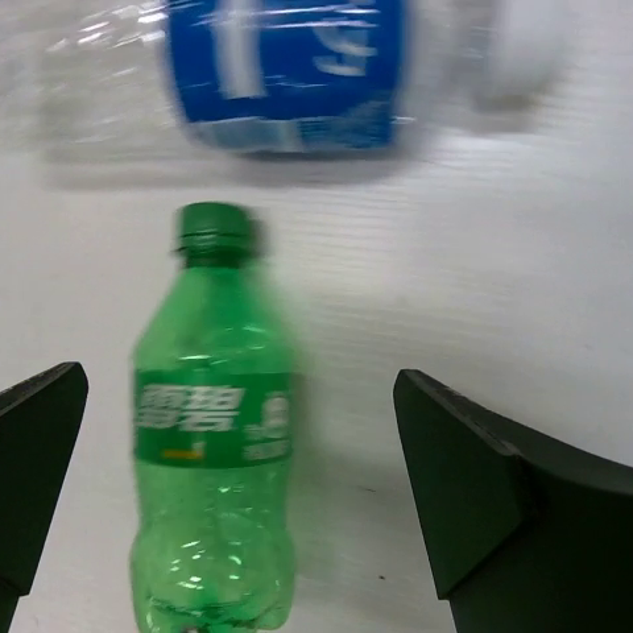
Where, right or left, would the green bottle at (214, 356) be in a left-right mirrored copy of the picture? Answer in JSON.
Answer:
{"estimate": "right"}
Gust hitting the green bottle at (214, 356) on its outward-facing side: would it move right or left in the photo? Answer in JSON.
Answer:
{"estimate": "right"}
